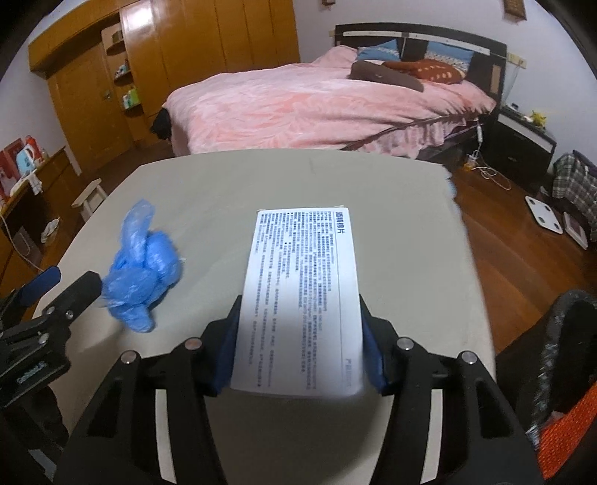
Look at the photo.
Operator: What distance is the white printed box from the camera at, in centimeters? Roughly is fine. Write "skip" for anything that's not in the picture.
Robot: 10
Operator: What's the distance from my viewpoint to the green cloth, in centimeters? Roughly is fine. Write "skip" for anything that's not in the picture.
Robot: skip
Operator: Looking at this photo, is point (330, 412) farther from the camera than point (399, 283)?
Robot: no
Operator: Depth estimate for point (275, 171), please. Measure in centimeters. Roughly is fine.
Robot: 28
